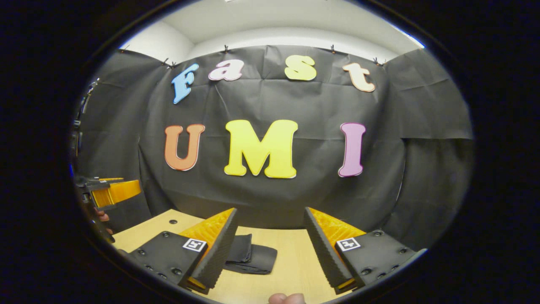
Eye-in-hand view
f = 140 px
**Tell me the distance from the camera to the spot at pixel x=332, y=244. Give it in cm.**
6.9

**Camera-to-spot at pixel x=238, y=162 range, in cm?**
65.8

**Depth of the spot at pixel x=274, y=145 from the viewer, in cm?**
65.0

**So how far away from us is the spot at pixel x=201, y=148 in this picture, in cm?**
65.0

